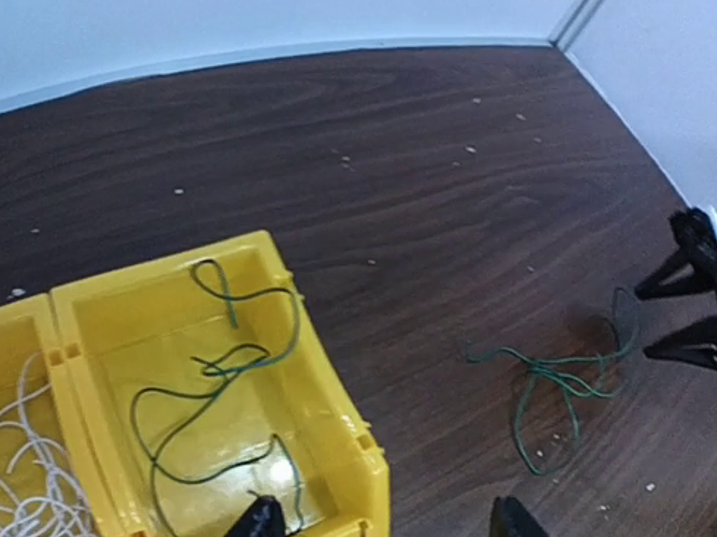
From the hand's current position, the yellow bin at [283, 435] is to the left.
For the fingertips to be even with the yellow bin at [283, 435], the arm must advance 6.0 inches.
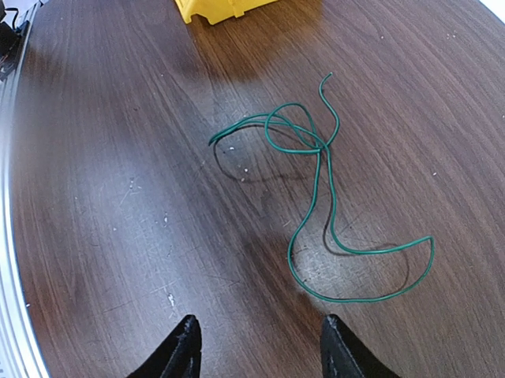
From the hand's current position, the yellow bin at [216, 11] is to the left.
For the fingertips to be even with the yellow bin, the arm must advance 8.9 inches.
